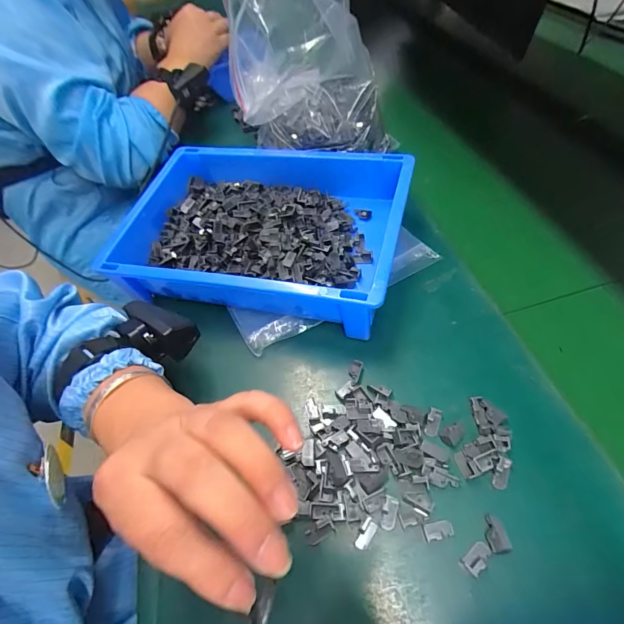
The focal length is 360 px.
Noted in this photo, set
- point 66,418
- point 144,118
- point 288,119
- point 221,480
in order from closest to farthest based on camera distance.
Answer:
point 221,480, point 66,418, point 288,119, point 144,118

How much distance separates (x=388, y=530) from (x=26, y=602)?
22.1 cm

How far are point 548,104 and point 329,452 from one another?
0.61 metres

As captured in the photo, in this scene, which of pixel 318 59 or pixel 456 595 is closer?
pixel 456 595

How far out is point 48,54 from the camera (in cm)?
47.1

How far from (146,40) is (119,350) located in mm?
796

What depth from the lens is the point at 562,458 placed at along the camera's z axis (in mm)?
273

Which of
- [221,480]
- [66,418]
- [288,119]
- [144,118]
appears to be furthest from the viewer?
[144,118]

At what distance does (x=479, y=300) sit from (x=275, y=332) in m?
0.21

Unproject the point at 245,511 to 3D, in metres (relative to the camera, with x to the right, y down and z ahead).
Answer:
(-0.023, 0.071, 0.127)

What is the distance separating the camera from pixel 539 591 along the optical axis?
0.23 meters

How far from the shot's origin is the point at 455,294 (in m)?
0.37

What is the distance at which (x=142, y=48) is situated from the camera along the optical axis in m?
0.78

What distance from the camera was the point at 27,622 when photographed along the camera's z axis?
0.649 ft

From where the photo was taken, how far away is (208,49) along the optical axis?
653mm

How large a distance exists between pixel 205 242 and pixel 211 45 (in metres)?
0.46

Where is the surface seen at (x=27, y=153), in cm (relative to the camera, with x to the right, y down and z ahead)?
(-46.4, -25.9, 59.0)

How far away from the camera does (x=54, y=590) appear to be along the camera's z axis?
0.21 metres

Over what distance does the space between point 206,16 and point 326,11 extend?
35.0 centimetres

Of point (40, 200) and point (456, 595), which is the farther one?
point (40, 200)

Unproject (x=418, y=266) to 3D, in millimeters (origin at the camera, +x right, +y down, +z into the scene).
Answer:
(117, -50, 391)

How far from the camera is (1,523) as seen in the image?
199mm

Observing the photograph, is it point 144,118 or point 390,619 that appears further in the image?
point 144,118
